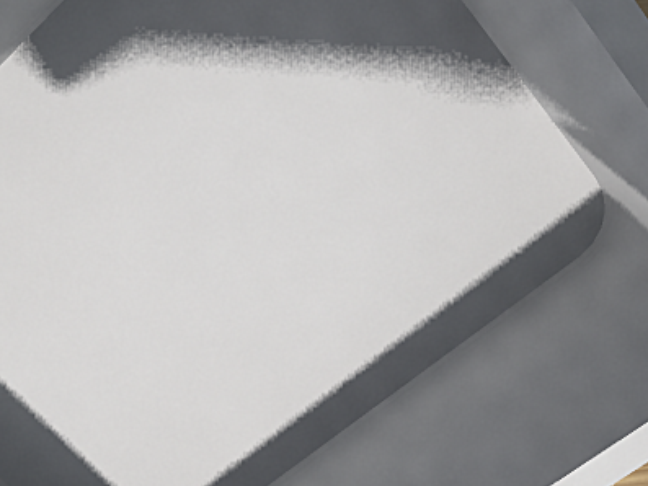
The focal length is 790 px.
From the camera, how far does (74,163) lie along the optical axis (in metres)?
0.183

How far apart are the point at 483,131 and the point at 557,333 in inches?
1.91

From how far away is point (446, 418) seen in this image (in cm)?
17.9

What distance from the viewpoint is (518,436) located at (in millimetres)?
156

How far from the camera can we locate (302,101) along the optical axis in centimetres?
18.3

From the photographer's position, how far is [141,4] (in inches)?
6.89

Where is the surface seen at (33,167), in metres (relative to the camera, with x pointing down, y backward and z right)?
(-0.018, -0.183, -0.069)

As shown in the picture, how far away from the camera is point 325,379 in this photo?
20.2cm

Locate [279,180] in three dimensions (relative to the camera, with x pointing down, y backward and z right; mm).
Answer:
(-15, -188, -11)

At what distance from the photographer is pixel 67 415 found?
0.201 m

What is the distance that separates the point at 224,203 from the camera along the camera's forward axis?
188 millimetres
